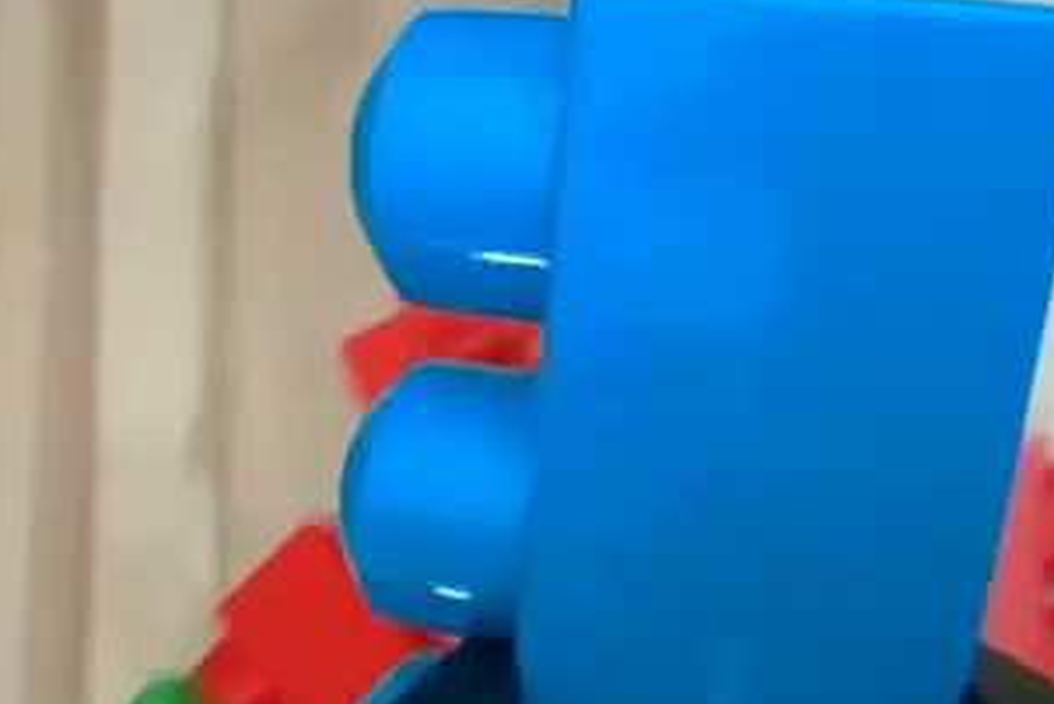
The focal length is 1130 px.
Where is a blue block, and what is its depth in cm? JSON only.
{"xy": [772, 155], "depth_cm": 8.2}
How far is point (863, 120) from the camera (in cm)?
8.1
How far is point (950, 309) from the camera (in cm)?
8.4
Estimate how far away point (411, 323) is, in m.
0.288
